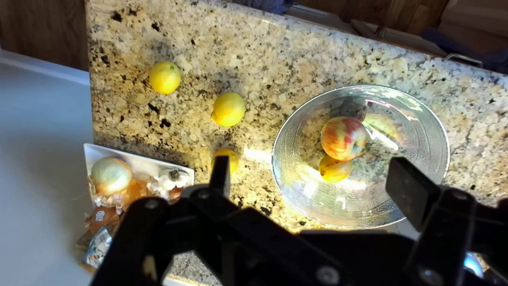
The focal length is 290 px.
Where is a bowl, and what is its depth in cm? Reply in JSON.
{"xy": [350, 203], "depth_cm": 61.5}
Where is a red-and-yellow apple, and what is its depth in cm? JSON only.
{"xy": [344, 135], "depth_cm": 50.6}
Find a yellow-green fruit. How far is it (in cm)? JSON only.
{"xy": [335, 169], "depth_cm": 56.1}
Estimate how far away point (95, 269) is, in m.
0.71
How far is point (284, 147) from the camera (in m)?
0.56
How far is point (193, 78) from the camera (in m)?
0.59
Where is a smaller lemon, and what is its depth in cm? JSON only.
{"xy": [164, 72], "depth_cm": 54.6}
